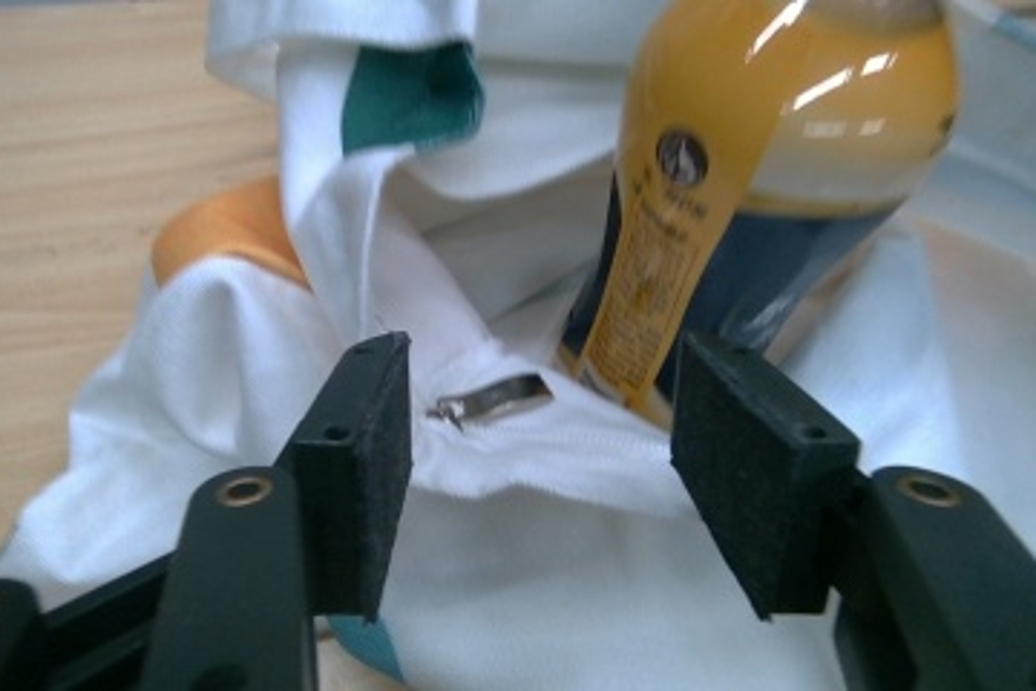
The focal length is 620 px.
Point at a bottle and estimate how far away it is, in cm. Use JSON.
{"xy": [789, 110], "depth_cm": 10.0}
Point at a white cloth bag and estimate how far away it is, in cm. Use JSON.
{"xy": [565, 588], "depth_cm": 16.5}
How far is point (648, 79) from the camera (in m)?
0.115
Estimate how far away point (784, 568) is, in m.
0.073
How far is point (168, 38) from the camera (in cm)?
33.9
